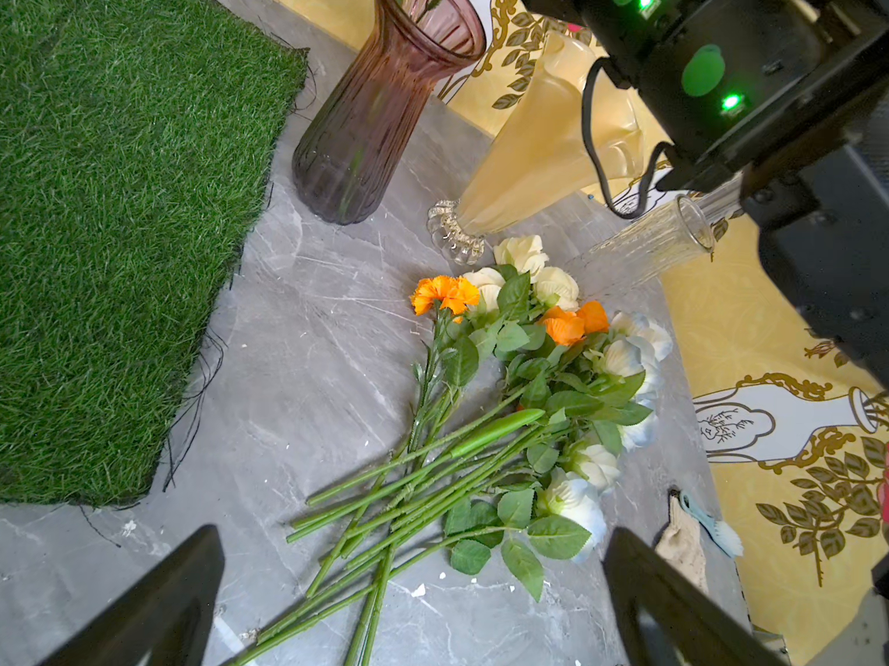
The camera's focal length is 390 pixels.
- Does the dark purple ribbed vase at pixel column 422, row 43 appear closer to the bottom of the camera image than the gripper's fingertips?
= no
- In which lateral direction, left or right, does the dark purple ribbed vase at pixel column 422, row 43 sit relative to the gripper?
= right
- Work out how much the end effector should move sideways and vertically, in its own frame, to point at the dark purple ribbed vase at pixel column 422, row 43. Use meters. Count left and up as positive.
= [-0.011, 0.131]
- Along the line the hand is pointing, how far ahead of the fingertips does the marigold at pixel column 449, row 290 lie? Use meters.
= 0.336
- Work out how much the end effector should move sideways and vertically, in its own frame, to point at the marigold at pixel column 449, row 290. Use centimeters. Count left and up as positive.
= [-4.6, -7.0]
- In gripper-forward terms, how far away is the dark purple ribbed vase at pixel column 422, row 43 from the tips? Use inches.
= 10.4
